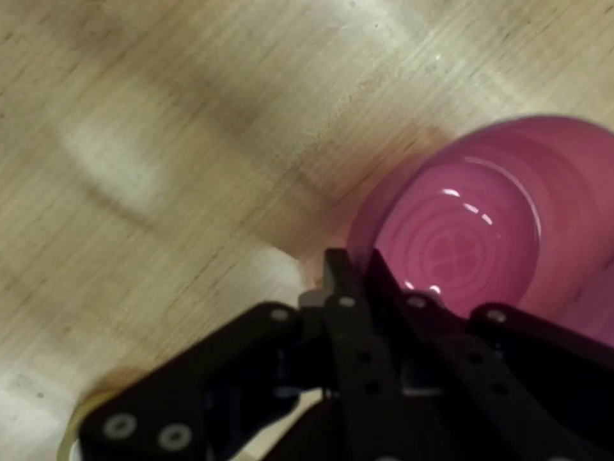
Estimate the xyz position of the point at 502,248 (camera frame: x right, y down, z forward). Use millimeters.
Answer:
(85, 8, 212)

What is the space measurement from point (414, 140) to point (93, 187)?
12.8 centimetres

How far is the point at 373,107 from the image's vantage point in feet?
0.615

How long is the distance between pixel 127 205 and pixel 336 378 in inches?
4.68

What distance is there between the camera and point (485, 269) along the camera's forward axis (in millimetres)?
215

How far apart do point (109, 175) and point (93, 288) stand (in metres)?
0.046

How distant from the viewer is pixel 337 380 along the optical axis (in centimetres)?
9.0

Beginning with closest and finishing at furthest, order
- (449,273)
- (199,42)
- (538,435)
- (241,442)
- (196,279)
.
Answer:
(538,435) < (241,442) < (199,42) < (196,279) < (449,273)

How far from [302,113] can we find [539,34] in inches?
3.97

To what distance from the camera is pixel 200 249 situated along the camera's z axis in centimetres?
18.6

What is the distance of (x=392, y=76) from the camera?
0.186m

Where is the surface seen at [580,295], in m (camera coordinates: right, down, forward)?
(0.111, 0.026, 0.201)

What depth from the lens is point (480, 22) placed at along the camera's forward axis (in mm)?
188

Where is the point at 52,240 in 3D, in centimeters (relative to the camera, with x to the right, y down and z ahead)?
(-9.7, 0.4, 17.1)

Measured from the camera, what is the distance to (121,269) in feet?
0.593

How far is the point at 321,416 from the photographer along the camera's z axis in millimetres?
89

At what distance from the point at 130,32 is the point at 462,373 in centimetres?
14.9

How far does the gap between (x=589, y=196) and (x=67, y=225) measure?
0.655ft

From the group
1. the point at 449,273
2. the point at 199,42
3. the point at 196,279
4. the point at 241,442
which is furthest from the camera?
the point at 449,273

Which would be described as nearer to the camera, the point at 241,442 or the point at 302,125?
the point at 241,442

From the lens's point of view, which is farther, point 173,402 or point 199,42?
point 199,42

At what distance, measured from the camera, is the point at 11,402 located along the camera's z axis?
0.184 meters

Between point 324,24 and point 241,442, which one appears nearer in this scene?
point 241,442
